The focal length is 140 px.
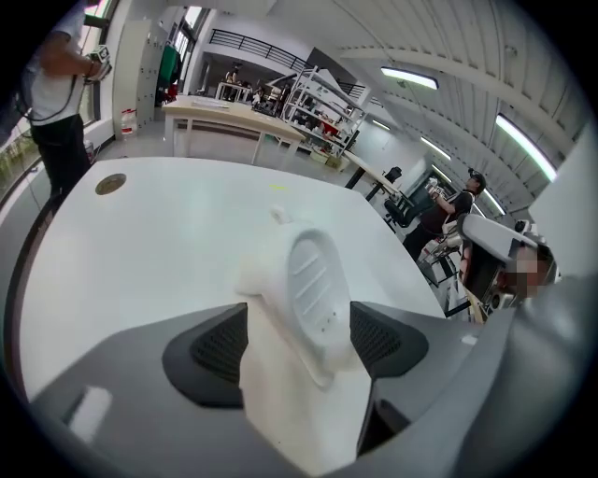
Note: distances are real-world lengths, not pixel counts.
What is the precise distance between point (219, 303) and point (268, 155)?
8.930ft

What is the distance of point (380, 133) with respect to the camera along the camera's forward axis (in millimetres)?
4704

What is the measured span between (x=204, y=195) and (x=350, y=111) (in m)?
4.898

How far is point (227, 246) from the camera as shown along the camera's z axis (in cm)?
16.7

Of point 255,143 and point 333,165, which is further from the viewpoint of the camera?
point 333,165

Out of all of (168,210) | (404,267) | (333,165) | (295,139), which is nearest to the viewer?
(168,210)

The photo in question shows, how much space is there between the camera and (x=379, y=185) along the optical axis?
1811 mm

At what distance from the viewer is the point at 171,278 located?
114 mm

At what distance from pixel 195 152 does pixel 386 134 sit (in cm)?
679.1

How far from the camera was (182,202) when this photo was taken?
169mm

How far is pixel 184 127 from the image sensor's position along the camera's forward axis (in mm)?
1834

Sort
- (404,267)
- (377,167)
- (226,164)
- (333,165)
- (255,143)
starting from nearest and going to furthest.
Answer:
(226,164)
(404,267)
(255,143)
(333,165)
(377,167)

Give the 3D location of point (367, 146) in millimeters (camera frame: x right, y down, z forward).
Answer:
(3141, -4055, 5257)

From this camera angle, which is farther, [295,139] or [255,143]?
[255,143]

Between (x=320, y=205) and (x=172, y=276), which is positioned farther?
(x=320, y=205)

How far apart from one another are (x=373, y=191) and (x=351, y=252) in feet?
6.744

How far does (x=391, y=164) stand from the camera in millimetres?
4928

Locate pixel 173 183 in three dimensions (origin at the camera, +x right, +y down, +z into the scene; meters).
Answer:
(-0.202, -0.087, 0.178)

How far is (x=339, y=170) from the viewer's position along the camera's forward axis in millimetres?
3725

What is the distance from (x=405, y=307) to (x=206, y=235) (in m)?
0.379

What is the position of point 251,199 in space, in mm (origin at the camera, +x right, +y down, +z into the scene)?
(-80, -66, 238)

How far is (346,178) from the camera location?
3.511 m

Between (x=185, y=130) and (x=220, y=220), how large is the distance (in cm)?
315.4
